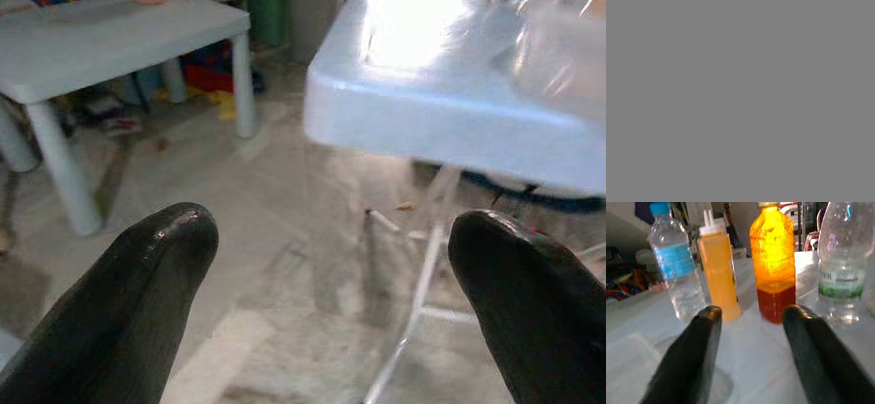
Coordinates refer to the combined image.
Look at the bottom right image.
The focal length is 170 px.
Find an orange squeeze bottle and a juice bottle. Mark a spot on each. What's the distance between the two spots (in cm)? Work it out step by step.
Orange squeeze bottle: pixel (716, 271), depth ~ 27.8 cm
Juice bottle: pixel (773, 260), depth ~ 23.4 cm
Difference in the image plane ~ 8.5 cm
Depth difference = 27.8 - 23.4 = 4.4 cm
Straight-line distance = sqrt(difference in the image plane**2 + depth difference**2) = sqrt(8.5**2 + 4.4**2) = 9.6 cm
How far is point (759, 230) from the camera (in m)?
0.224
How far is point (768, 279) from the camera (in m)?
0.253
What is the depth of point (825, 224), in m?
0.212
